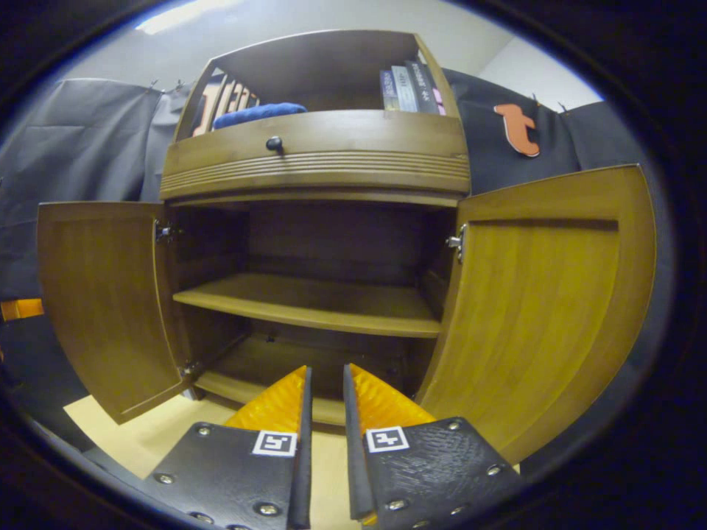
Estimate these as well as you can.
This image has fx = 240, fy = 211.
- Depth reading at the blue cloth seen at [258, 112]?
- 30.1 centimeters
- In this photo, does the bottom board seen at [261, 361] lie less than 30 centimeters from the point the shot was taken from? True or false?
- false
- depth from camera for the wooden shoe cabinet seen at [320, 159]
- 28.9 centimeters
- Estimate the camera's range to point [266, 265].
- 64.9 centimeters
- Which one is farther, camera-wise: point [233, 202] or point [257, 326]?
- point [257, 326]
